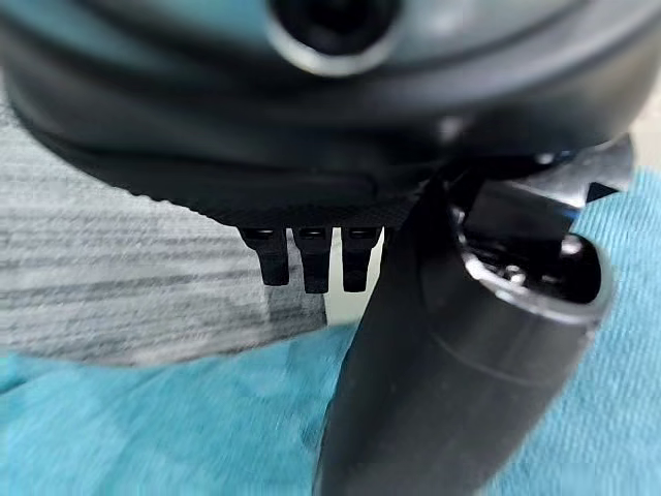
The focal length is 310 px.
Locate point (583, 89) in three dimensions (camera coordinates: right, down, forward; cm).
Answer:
(3.4, -2.4, 4.5)

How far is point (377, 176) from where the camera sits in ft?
0.200

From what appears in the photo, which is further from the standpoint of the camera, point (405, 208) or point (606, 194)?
point (405, 208)

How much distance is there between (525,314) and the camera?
0.151ft

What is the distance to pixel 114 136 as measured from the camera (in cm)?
5.6

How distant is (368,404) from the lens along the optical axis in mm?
69

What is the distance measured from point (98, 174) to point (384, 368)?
0.235 feet

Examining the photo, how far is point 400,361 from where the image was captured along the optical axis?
61 mm

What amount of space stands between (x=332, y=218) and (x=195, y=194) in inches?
1.34

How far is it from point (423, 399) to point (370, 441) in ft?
0.064

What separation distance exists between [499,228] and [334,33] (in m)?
0.041

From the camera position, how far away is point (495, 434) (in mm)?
58

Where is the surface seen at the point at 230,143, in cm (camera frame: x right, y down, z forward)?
(-2.0, -2.1, 5.5)

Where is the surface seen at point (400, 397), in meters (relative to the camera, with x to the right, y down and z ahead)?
(0.011, 0.027, 0.063)

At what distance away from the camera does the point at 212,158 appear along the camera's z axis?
5.9cm

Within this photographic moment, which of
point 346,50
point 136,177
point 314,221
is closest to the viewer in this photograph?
point 346,50

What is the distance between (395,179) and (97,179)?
63 mm

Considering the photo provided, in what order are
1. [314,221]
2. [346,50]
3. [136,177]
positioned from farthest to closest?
[314,221] → [136,177] → [346,50]

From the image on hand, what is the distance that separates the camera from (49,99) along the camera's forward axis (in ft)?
0.168

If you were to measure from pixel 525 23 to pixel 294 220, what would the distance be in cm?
6.5

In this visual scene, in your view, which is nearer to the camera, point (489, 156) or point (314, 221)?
point (489, 156)

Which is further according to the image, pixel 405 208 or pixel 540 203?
pixel 405 208

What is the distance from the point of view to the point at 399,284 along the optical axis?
61mm
